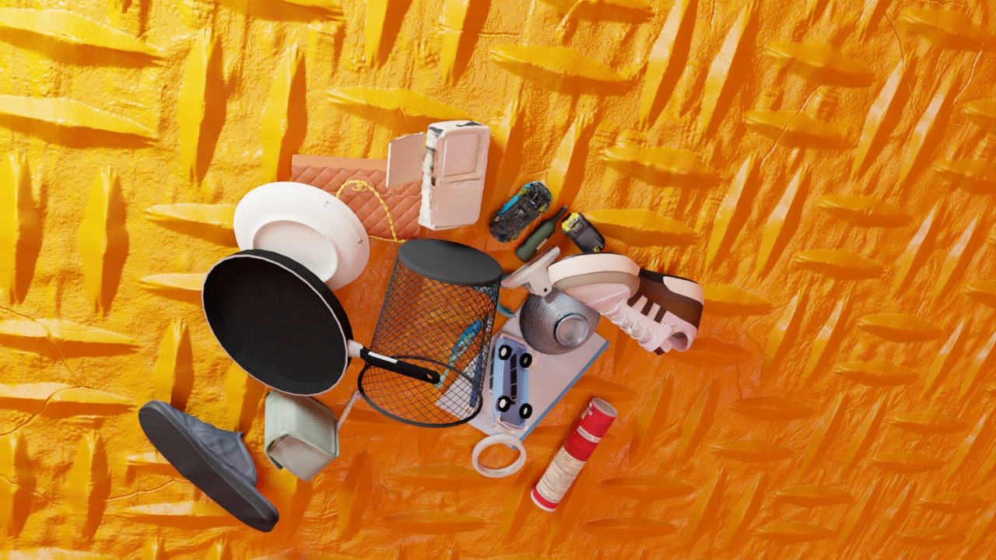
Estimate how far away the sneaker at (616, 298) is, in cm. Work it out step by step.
Edges: (547, 269), (699, 324)
True span across the view ~ 24.3 cm
Apparent span = sqrt((699 - 547)**2 + (324 - 269)**2) = 162 px
Focal length ~ 710 px
Distance from the camera = focal length * true span / apparent span = 710 * 24.3 / 162 = 106.5 cm
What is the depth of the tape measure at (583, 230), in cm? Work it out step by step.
Edges: (567, 215), (601, 251)
True span across the view ~ 7.3 cm
Apparent span = sqrt((601 - 567)**2 + (251 - 215)**2) = 50 px
Distance from the camera = focal length * true span / apparent span = 710 * 7.3 / 50 = 103.7 cm
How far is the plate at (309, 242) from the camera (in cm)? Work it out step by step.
Edges: (237, 204), (367, 261)
True span across the view ~ 18.8 cm
Apparent span = sqrt((367 - 237)**2 + (261 - 204)**2) = 142 px
Distance from the camera = focal length * true span / apparent span = 710 * 18.8 / 142 = 94.0 cm
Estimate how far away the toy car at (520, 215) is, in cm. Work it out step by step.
Edges: (492, 236), (547, 187)
True span across the view ~ 10.7 cm
Apparent span = sqrt((547 - 492)**2 + (236 - 187)**2) = 74 px
Distance from the camera = focal length * true span / apparent span = 710 * 10.7 / 74 = 102.7 cm
